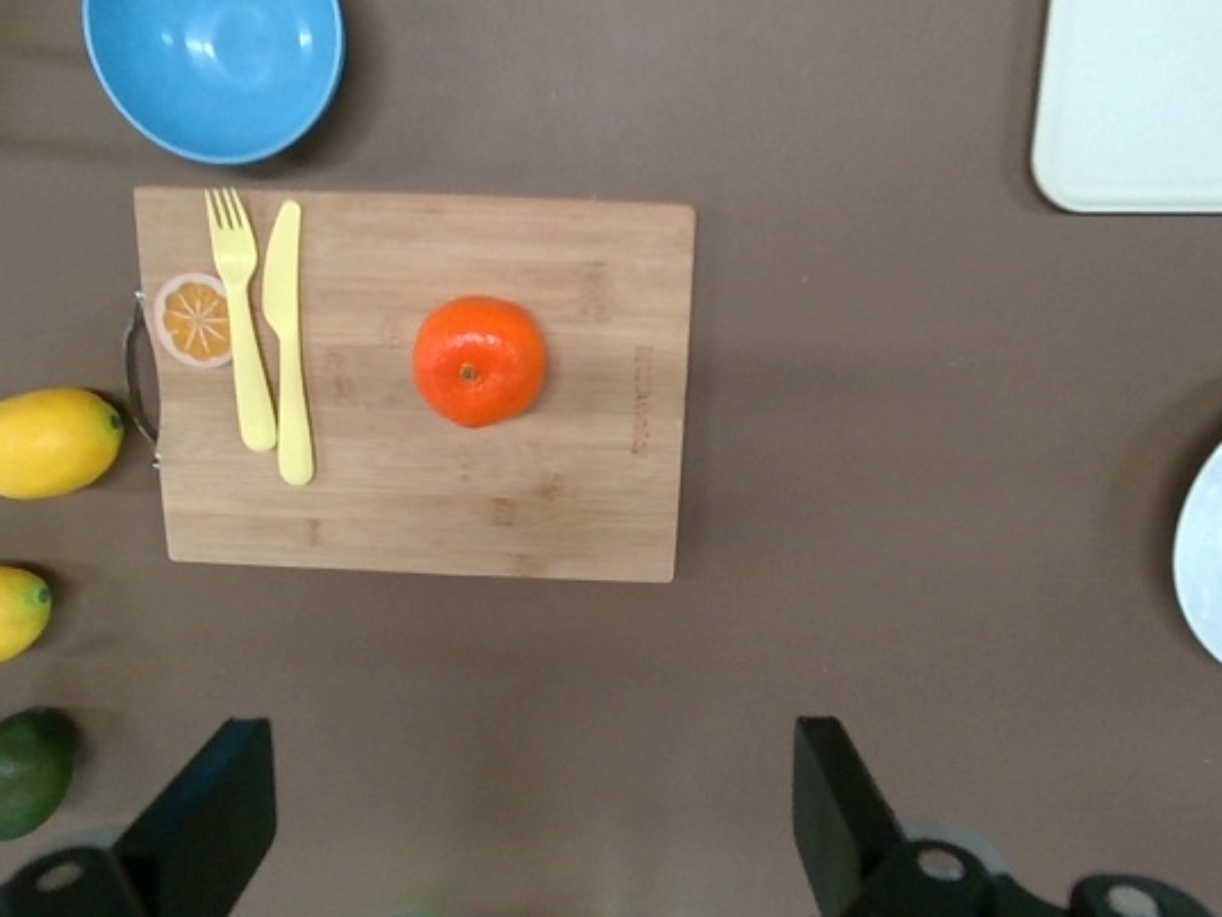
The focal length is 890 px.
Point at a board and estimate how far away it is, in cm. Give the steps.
Position in the image: (542, 488)
Opposite edges: (158, 372), (686, 395)
Apparent size = √((686 − 158)² + (395 − 372)²) = 529 px
Real size ≈ 32.2 cm
Depth = focal length × real size / apparent size = 890 × 32.2 / 529 = 54.2 cm
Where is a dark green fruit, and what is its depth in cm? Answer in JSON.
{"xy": [17, 772], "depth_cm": 56.2}
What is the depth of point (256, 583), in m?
0.582
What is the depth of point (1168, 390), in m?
0.546
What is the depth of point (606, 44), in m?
0.500
